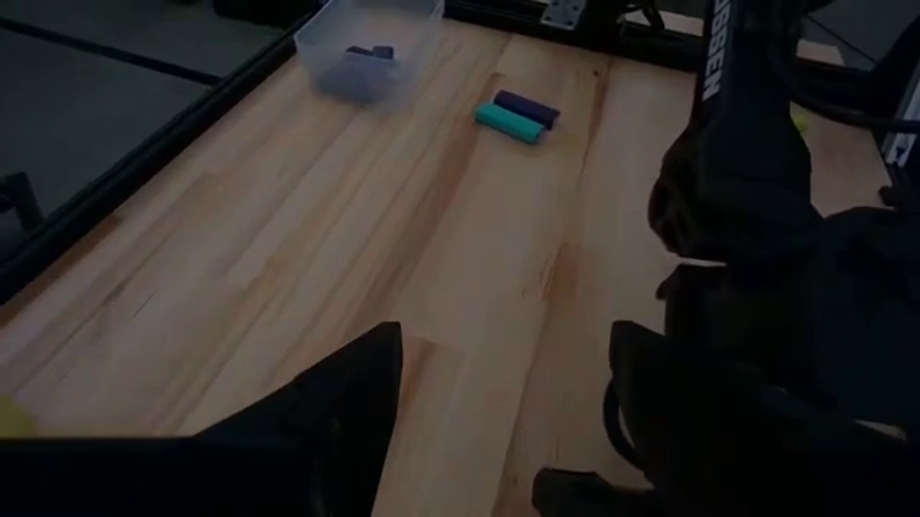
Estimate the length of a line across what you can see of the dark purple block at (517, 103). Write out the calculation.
Physical size ≈ 7.3 cm
Opposite edges: (498, 94), (554, 120)
Apparent size = √((554 - 498)² + (120 - 94)²) = 62 px
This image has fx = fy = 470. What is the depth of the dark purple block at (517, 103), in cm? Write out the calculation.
Depth = focal length × physical size / apparent size = 470 × 7.3 / 62 = 55.3 cm
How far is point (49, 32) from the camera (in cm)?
210.5
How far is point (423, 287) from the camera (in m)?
0.382
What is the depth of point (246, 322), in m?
0.352
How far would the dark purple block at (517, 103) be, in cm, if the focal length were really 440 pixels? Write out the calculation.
Depth = focal length × physical size / apparent size = 440 × 7.3 / 62 = 51.8 cm
